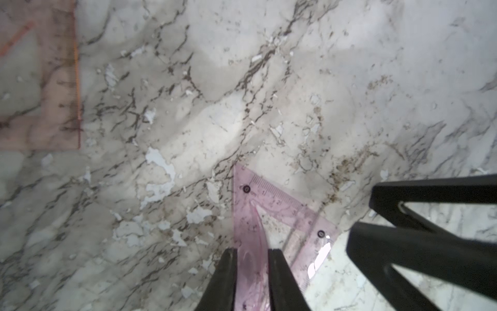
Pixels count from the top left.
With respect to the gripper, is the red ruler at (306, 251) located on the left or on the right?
Should be right.

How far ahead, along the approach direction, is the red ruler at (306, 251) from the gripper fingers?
Roughly 10 mm.

